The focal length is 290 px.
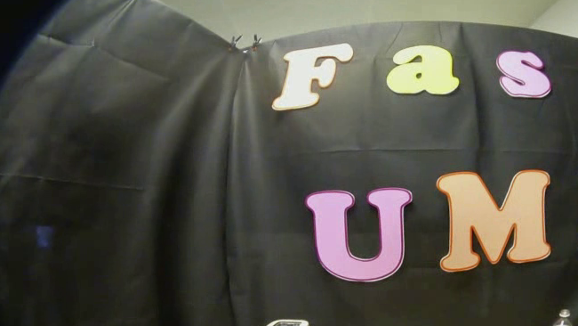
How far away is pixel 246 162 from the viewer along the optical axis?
971 mm

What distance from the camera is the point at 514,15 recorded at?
1.26 meters

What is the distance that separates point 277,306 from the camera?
0.79 m

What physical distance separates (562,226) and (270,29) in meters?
1.60

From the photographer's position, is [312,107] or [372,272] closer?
[372,272]

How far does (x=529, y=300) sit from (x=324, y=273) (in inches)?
26.13

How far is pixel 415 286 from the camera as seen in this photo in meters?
0.66

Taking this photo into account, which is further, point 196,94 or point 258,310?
point 196,94

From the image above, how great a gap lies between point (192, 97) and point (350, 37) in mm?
610

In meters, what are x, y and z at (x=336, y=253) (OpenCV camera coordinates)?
(0.128, 0.292, 0.767)

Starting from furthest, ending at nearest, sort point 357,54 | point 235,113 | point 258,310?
point 235,113, point 357,54, point 258,310

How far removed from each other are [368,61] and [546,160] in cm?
70.4

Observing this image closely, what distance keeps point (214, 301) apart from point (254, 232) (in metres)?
0.29

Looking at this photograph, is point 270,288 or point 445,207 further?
point 270,288

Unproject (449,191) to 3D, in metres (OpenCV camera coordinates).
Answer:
(0.437, 0.081, 0.687)

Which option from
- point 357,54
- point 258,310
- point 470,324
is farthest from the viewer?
point 357,54

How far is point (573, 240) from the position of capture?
0.52 metres

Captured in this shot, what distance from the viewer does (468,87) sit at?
2.459 ft

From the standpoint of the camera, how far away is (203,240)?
2.812ft

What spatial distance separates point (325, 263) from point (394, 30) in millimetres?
949

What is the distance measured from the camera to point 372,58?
2.992 feet

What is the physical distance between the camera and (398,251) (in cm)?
70.8

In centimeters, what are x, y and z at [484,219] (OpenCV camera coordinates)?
(53.5, 16.6, 63.7)
